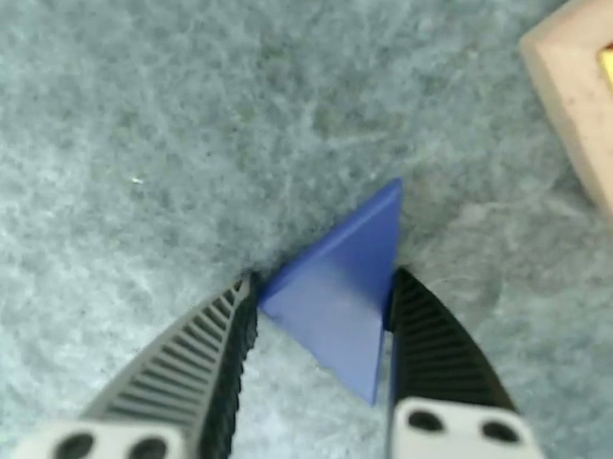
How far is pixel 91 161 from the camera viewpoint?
0.102 meters

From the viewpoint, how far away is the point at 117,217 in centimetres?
10.8

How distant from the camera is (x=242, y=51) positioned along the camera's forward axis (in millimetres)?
92

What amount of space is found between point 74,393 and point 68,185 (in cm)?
6.8

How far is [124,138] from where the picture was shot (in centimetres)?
10.0

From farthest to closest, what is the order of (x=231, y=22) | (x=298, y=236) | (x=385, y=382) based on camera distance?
(x=385, y=382), (x=298, y=236), (x=231, y=22)

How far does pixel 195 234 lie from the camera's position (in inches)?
4.34

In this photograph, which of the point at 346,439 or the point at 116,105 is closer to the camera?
the point at 116,105

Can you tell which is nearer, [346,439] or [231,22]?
[231,22]

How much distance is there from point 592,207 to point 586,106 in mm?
31

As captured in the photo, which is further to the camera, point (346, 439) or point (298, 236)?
point (346, 439)

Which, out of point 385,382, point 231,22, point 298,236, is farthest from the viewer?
point 385,382

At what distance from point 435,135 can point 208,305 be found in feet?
0.222

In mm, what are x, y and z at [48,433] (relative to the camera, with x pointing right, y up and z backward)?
(-41, -33, -69)

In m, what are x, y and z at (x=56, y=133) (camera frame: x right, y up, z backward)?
(-0.057, 0.022, -0.099)

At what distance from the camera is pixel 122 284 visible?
116 mm

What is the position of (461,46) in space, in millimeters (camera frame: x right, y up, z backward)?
(33, 40, -93)

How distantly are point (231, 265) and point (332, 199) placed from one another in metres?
0.032

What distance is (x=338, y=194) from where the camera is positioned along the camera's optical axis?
0.107 metres

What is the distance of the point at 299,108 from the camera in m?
0.098

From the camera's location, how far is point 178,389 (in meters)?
0.083

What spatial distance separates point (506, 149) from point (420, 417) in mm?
65
